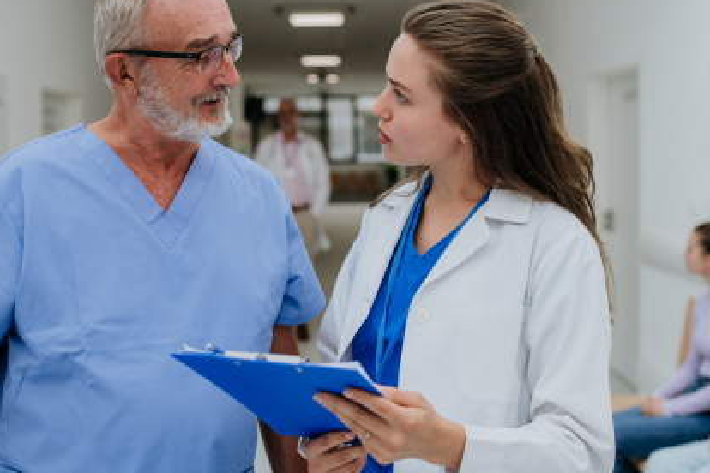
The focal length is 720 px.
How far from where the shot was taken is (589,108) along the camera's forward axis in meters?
4.87

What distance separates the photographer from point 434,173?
1.24 m

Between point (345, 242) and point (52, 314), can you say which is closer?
point (52, 314)

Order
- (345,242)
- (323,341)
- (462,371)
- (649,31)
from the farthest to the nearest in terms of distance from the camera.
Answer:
(345,242) > (649,31) > (323,341) > (462,371)

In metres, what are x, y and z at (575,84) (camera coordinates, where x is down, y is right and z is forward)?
(-1.07, 1.56, 5.07)

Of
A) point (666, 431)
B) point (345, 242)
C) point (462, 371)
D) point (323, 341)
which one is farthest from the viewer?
point (345, 242)

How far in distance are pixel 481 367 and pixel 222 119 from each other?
1.98 ft

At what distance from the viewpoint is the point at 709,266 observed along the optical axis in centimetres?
274

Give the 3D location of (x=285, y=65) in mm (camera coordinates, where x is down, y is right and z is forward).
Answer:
(-3115, -1268, 13019)

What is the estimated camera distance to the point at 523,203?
44.7 inches

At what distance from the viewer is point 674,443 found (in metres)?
2.61

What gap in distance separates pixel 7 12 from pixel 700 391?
13.8 ft

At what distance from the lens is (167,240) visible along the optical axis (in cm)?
118

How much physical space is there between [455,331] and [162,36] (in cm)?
67

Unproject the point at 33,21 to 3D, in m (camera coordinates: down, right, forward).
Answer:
(-1.43, -2.13, 4.70)

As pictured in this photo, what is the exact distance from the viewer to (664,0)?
3664mm

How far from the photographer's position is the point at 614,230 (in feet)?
16.0

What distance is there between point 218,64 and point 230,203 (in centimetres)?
24

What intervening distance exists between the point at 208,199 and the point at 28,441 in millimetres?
471

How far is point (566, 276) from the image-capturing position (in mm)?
1020

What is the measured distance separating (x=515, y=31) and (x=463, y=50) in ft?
0.31

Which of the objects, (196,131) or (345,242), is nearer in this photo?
(196,131)
